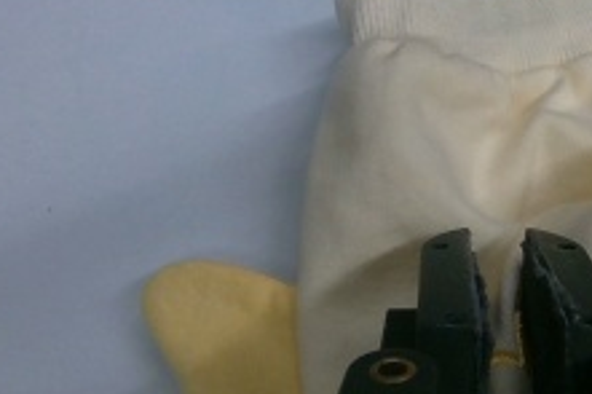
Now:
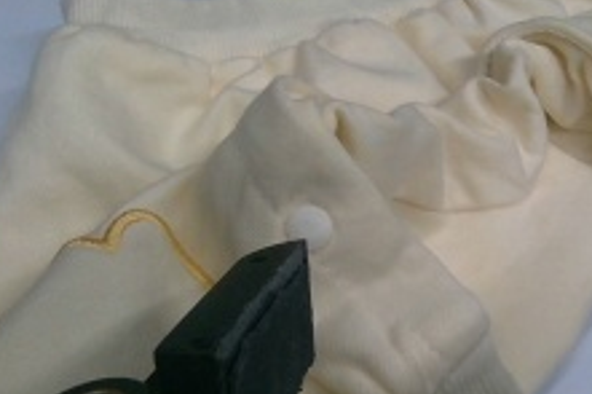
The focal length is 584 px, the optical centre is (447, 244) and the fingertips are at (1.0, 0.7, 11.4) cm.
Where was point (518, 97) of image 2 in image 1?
out of view
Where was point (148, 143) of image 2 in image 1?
[463, 183]
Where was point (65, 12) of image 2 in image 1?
[347, 12]
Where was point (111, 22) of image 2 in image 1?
[409, 31]
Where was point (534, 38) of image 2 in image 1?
out of view
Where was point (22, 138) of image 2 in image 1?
[351, 190]
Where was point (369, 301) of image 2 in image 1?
out of view
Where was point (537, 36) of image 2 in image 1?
out of view
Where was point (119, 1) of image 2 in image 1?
[412, 2]
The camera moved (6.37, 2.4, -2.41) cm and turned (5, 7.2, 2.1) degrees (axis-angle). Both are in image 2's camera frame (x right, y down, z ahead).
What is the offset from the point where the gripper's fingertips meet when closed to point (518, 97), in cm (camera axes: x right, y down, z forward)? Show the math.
Same point in image 1: out of view, so can't triangulate
Depth ≈ 17.0 cm
Right of the camera = (x - centre x) · depth / focal length = (518 - 447) · 17.0 / 584 = 2.1 cm
Down from the camera = (y - centre y) · depth / focal length = (97 - 244) · 17.0 / 584 = -4.3 cm
From the fingertips = (right, down, depth) - fingertips = (2.1, -4.3, 17.0) - (1.0, 0.7, 11.4) = (1.1, -5.0, 5.6) cm
Between the fingers? no
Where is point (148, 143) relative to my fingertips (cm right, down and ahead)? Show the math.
Same point in image 1: (463, 183)
Lens distortion: small
With the camera's turn undone = (463, 183) rotated by (-5, -7.2, -2.1) degrees = (388, 235)
Shift in x = 388 - 148 = 240 px
Pixels from centre = 388 - 447 = -59 px
Depth = (focal length · move right - pixels from centre · move ahead) / shift = (584 · 6.37 - (-59) · (-2.41)) / 240 = (3720.08 - 142.19) / 240 = 3577.89 / 240 = 14.9 cm
Right of the camera = (x - centre x) · depth / focal length = (148 - 447) · 14.9 / 584 = -7.6 cm
Down from the camera = (y - centre y) · depth / focal length = (143 - 244) · 14.9 / 584 = -2.6 cm
From the fingertips = (right, down, depth) - fingertips = (-7.6, -2.6, 14.9) - (1.0, 0.7, 11.4) = (-8.6, -3.3, 3.5) cm
Between the fingers? no
